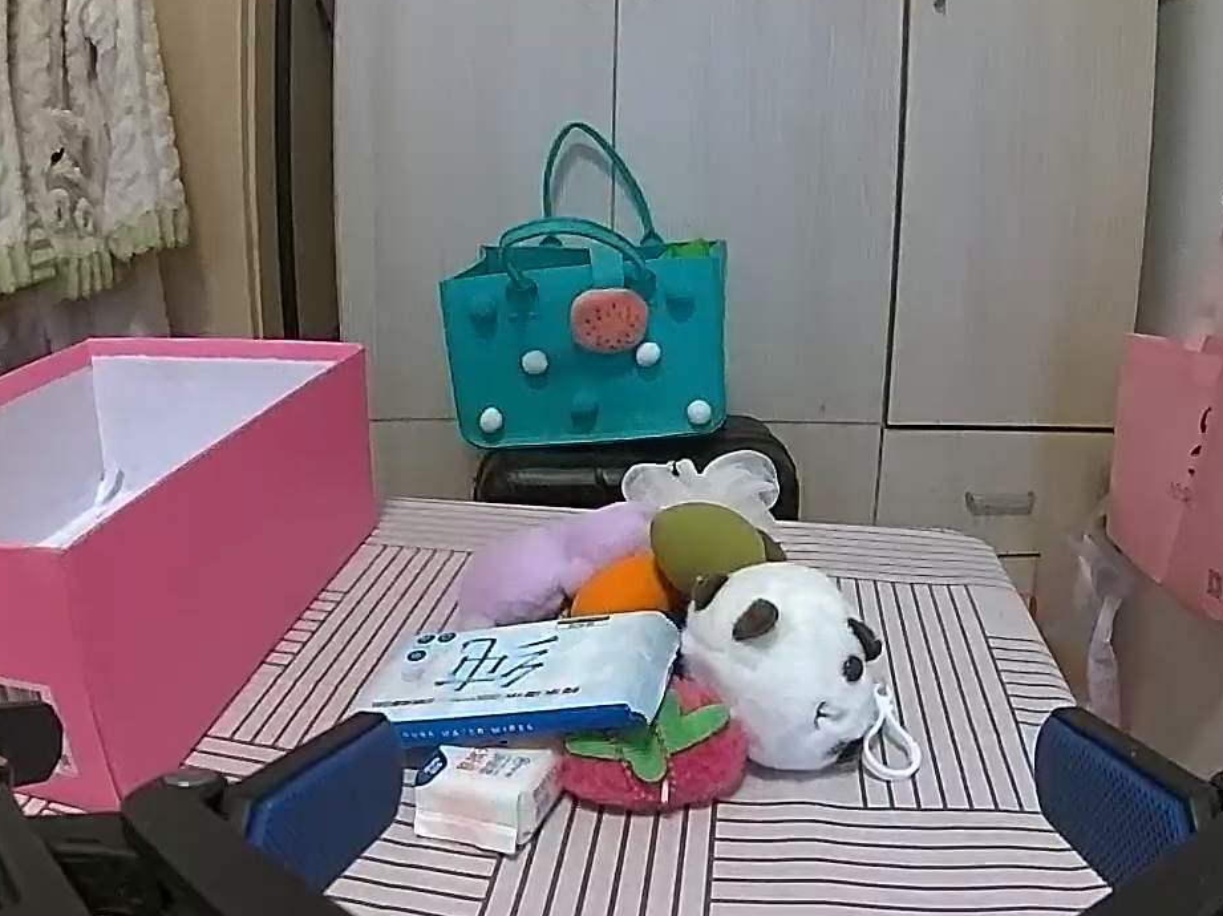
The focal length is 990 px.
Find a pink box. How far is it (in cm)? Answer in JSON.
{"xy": [106, 529], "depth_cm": 29.1}
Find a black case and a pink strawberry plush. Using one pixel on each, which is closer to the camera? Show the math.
Black case: pixel (579, 474), depth ≈ 106.2 cm
Pink strawberry plush: pixel (689, 756), depth ≈ 34.1 cm
Compare the depths: 34.1 < 106.2
Closer: pink strawberry plush
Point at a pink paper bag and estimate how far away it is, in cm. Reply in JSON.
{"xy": [1206, 510], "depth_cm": 91.9}
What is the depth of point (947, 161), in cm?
117.3
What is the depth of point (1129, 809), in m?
0.098
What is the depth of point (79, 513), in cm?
53.8
